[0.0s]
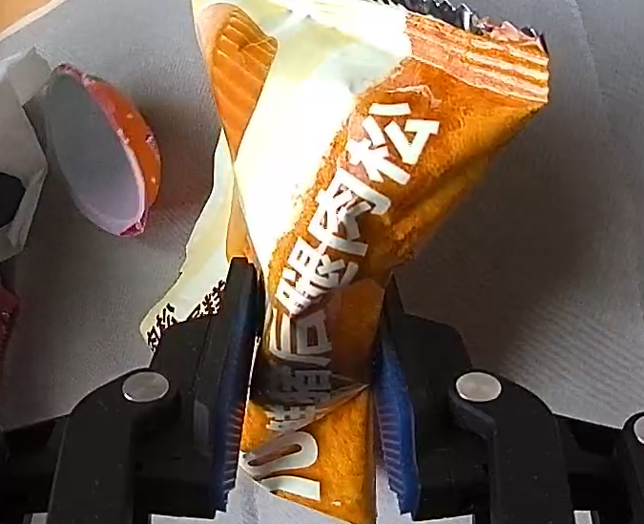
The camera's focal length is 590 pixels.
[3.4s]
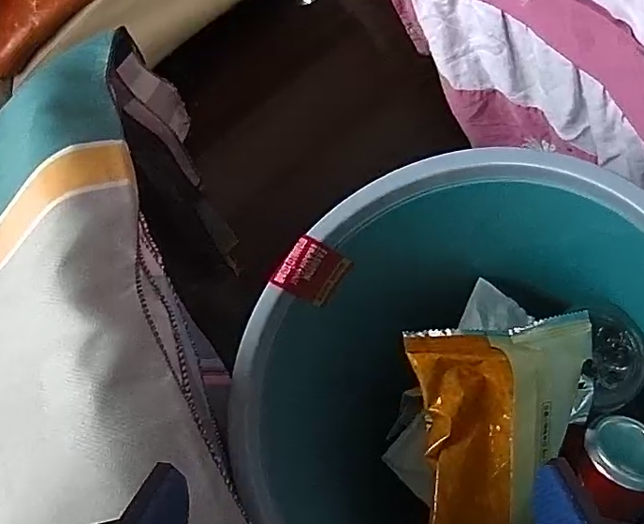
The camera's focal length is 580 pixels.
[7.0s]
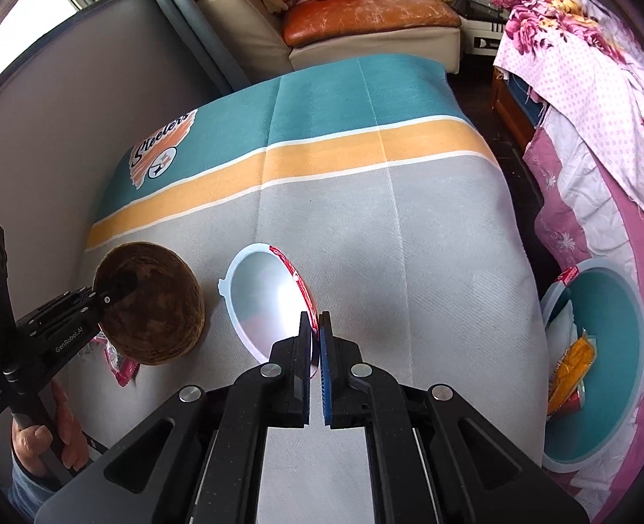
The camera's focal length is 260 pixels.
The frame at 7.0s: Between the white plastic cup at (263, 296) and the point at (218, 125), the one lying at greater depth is the point at (218, 125).
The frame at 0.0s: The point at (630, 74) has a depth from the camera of 12.8 centimeters.
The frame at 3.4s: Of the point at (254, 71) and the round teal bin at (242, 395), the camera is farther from the point at (254, 71).
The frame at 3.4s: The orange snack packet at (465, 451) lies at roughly 26.9 centimeters from the camera.
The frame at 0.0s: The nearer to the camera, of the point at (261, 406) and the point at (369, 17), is the point at (369, 17).
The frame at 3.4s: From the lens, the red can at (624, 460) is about 26.4 centimeters away.
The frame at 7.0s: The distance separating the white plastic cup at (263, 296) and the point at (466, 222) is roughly 15.1 centimeters.
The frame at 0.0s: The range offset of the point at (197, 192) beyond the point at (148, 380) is 10.6 centimeters.
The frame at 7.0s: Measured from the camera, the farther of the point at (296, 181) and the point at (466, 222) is the point at (296, 181).
